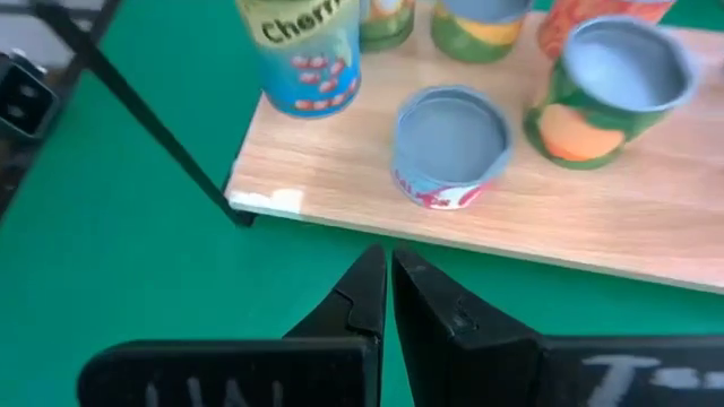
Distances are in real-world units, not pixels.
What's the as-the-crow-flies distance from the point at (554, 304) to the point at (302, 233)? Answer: 6.8 inches.
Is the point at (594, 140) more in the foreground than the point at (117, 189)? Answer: Yes.
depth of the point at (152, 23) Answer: 13.5 inches.
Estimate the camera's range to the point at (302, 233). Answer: 10.1 inches.
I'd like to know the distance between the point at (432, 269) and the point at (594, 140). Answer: 6.4 inches.
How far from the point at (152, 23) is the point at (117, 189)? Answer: 6.9 inches.
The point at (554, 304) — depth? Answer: 9.2 inches.
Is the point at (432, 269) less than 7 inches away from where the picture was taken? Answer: Yes.
